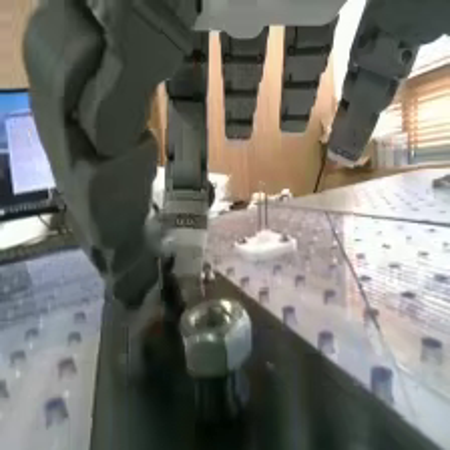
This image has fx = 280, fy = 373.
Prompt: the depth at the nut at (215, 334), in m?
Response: I'd say 0.069 metres.

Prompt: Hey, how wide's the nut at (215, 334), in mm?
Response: Approximately 18 millimetres.

